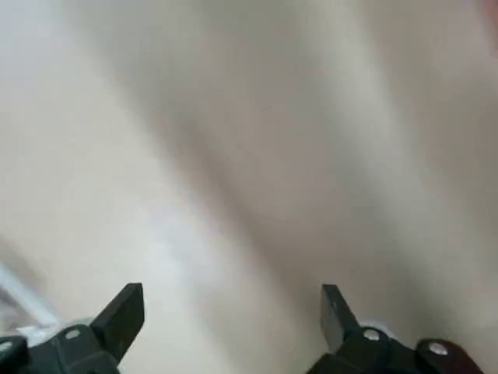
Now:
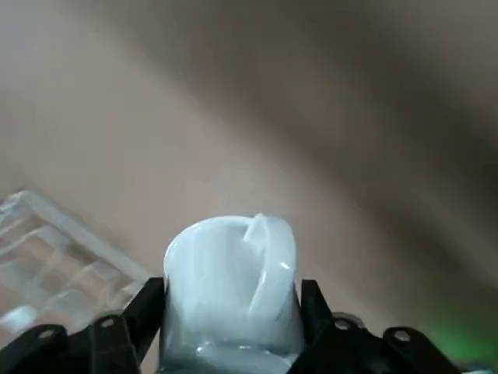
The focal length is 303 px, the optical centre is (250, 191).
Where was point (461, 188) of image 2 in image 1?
[368, 301]
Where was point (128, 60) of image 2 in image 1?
[100, 93]
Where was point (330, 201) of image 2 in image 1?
[252, 282]
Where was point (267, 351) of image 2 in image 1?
out of view
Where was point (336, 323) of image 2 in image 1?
on the gripper
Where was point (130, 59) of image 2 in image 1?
[102, 93]
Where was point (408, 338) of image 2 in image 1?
on the gripper
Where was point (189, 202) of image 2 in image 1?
[112, 247]
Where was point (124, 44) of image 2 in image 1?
[102, 78]
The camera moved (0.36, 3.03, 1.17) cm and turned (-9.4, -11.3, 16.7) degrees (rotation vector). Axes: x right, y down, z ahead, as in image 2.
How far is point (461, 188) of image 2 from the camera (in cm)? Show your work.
Match in image 1: (368, 301)
Lens distortion: small
Without the rotation = (368, 301) rotated by (9.4, 11.3, -16.7) degrees = (459, 207)
Shift in y = 207 − 188 = 19 px
Pixels from centre = 207 − 191 = 16 px
Depth = (focal length × move down − pixels from centre × move ahead) ÷ shift = (303 × 3.03 − 16 × 1.17) ÷ 19 = (918.09 − 18.72) ÷ 19 = 899.37 ÷ 19 = 47.3 cm
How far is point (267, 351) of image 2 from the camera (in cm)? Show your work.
Match in image 1: out of view, so can't triangulate
Depth by eye ≈ 12.0 cm
